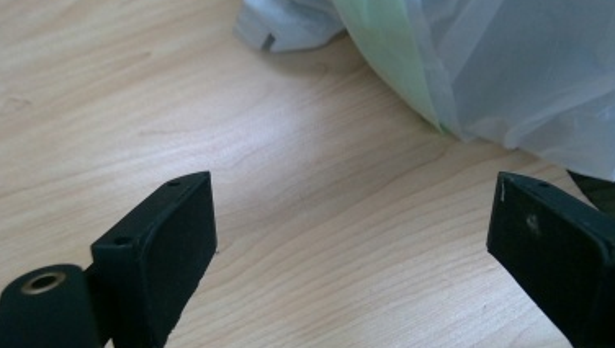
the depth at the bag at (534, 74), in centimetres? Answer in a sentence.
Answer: The depth of the bag at (534, 74) is 15.3cm.
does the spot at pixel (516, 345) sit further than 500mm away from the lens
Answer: no
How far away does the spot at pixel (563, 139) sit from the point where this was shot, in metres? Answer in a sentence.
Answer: The estimated depth of the spot at pixel (563, 139) from the camera is 0.175m.
